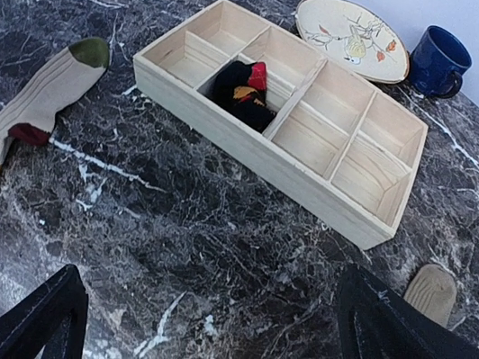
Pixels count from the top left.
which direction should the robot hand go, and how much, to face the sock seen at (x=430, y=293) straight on Right: 23.5 cm, down: 16.3 cm
